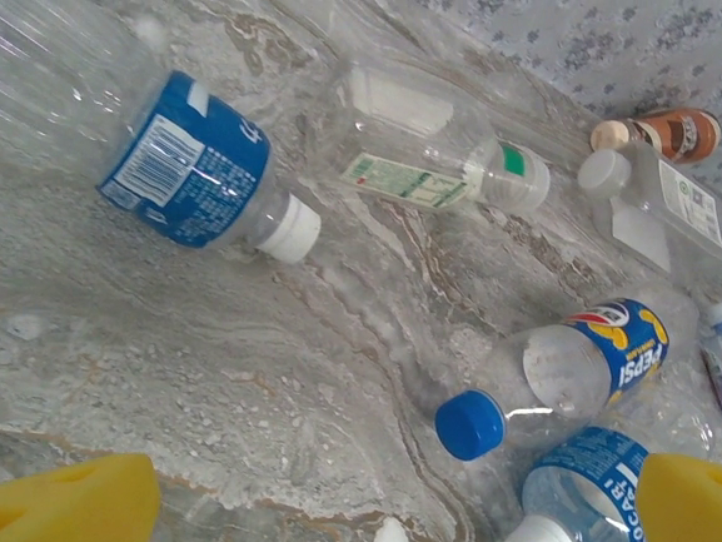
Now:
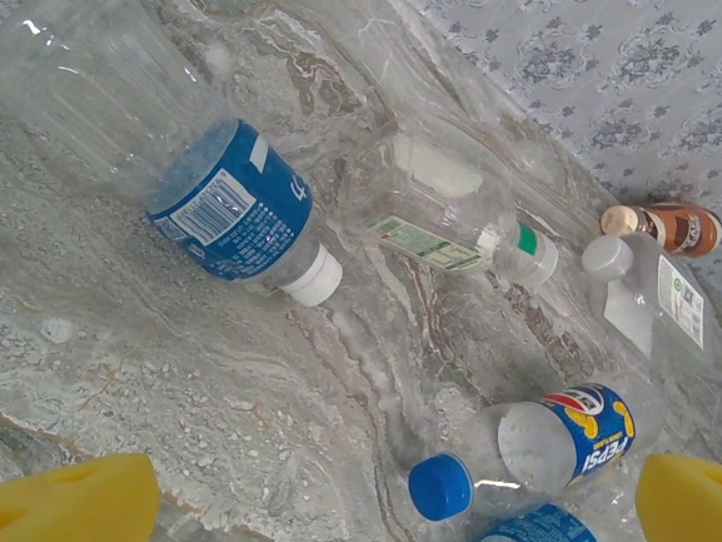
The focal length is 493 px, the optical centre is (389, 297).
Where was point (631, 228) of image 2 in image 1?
[623, 141]
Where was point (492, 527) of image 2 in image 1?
[535, 461]
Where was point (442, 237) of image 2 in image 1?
[420, 168]
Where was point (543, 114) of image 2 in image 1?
[508, 45]
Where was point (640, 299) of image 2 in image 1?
[646, 206]
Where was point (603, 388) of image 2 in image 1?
[626, 300]
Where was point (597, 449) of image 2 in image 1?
[631, 360]
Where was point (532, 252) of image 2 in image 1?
[521, 173]
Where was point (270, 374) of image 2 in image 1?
[267, 341]
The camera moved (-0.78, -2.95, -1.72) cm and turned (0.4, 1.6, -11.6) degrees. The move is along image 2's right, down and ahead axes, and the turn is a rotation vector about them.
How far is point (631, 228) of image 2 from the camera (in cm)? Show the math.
In image 1: (623, 141)
Lens distortion: small
With the camera's turn undone = (623, 141) rotated by (-0.4, -1.6, 11.6) degrees = (632, 195)
Shift in y = 195 - 228 = -33 px
Pixels from centre = 195 - 297 = -102 px
Depth = (focal length × move down - pixels from centre × move ahead) / shift = (493 × (-2.95) - (-102) × (-1.72)) / (-33) = (-1454.35 - 175.44) / (-33) = -1629.79 / (-33) = 49.4 cm
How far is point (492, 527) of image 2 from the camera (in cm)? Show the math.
In image 1: (535, 461)
Lens distortion: small
With the camera's turn undone = (535, 461) rotated by (-0.4, -1.6, 11.6) degrees = (485, 488)
Shift in y = 488 - 527 = -39 px
Pixels from centre = 488 - 297 = 191 px
Depth = (focal length × move down - pixels from centre × move ahead) / shift = (493 × (-2.95) - 191 × (-1.72)) / (-39) = (-1454.35 - (-328.52)) / (-39) = -1125.83 / (-39) = 28.9 cm
